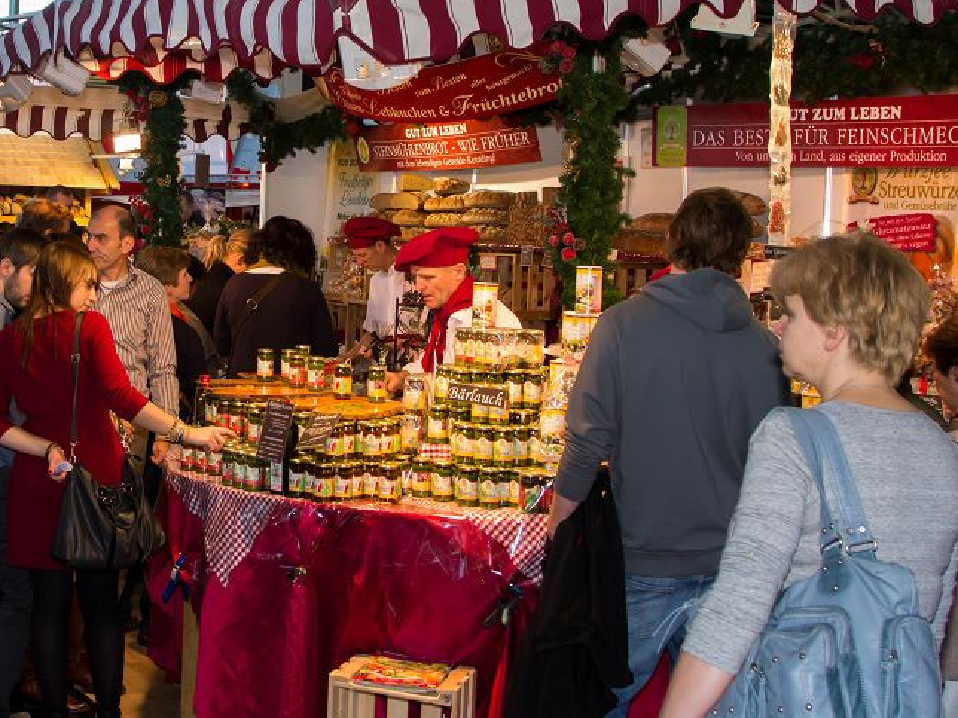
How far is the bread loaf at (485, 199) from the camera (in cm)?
794.5
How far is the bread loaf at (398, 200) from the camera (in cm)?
853.1
